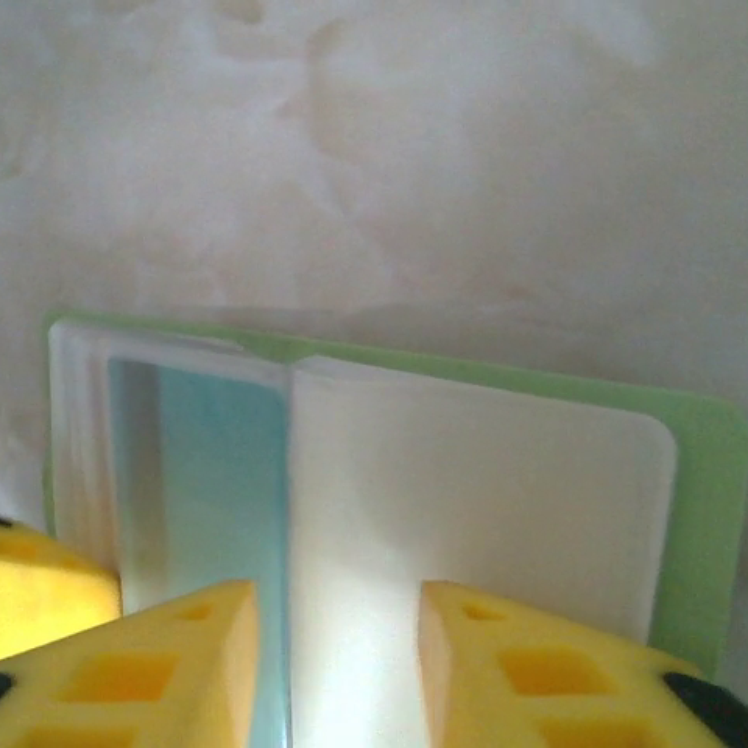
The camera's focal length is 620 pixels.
the teal credit card located at [198, 437] side-to-side offset (inches; use signs: + is right): -1.1
hand-frame displacement to the green cover located at [714, 437] (inches; positive means right and down and forward): 2.0, -1.2, 0.0
the teal credit card located at [198, 437] z-depth (inches): 5.0
